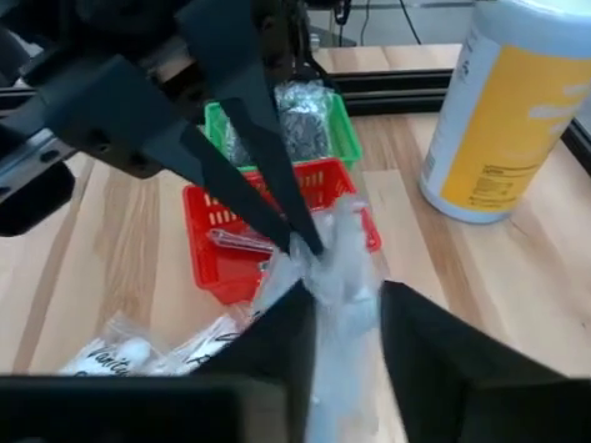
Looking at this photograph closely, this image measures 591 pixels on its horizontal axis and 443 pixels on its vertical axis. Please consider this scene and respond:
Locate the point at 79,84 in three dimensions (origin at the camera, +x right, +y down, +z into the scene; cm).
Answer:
(-6.0, -3.8, 11.4)

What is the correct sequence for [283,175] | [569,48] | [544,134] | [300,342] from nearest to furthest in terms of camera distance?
[300,342] → [283,175] → [569,48] → [544,134]

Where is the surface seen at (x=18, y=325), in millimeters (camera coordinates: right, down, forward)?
(-237, 89, 352)

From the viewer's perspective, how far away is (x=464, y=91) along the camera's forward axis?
13.27 inches

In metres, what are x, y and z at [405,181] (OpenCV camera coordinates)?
(0.127, -0.046, 0.461)

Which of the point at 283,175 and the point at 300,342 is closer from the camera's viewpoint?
the point at 300,342

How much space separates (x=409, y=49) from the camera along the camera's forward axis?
644mm

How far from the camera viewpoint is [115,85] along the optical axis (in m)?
0.113

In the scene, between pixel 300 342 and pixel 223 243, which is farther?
pixel 223 243

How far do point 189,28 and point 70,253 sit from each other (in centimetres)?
35.4

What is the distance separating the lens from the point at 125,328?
34.9cm

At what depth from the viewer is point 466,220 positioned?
1.369 feet

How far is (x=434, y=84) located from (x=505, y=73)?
283 millimetres

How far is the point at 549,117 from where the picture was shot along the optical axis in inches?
12.44

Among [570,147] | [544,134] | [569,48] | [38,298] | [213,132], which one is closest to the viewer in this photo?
[569,48]

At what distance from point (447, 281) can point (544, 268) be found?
0.325 ft

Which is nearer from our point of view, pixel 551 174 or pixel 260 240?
pixel 260 240

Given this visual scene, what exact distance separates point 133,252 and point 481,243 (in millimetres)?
348

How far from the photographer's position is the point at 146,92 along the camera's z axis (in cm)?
11.6

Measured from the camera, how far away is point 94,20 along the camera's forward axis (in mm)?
118

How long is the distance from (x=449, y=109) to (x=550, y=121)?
82 mm

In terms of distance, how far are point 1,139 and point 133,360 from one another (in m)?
0.219

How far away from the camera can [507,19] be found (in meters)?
0.281
